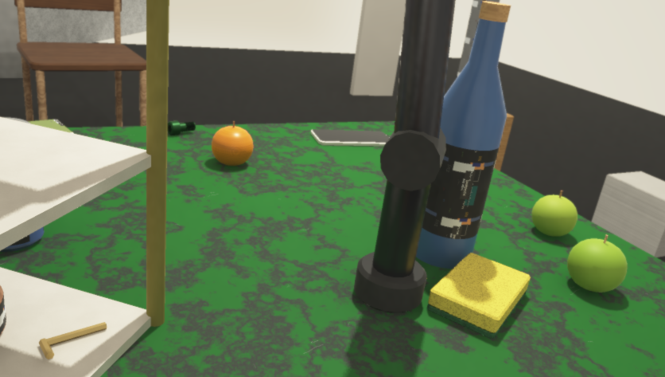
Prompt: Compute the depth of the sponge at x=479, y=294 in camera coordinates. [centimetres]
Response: around 59.2 cm

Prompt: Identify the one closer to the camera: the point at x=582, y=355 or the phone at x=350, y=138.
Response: the point at x=582, y=355

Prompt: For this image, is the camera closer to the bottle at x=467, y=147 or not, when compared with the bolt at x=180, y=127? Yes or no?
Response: yes

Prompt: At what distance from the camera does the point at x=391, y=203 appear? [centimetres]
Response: around 55.8 cm

